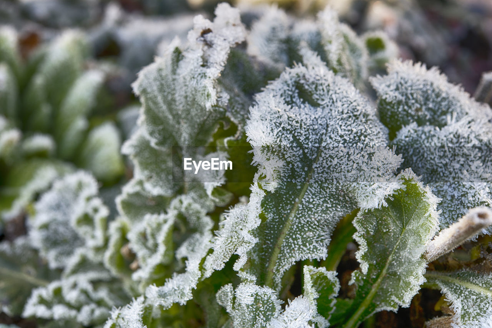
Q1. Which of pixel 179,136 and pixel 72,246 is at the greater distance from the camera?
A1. pixel 72,246

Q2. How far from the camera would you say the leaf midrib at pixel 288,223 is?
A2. roughly 0.245m

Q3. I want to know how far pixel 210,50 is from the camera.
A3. roughly 0.255m

